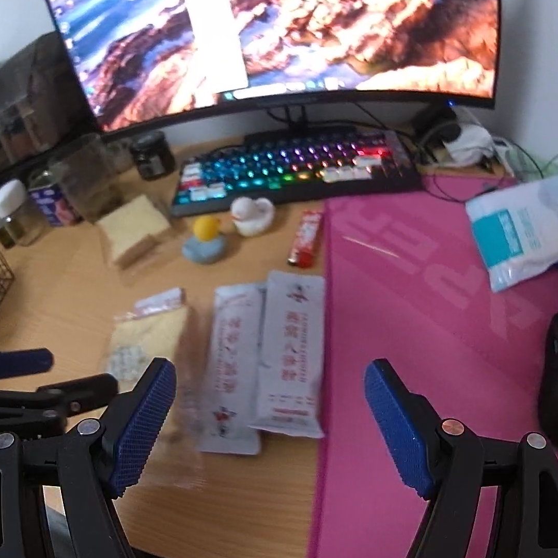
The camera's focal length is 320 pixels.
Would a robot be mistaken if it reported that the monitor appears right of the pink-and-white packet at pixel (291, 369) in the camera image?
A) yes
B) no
A) yes
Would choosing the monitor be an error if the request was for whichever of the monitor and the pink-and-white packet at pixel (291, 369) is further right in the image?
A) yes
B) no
A) yes
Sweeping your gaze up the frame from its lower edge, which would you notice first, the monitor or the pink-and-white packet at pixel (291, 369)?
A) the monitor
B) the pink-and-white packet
B) the pink-and-white packet
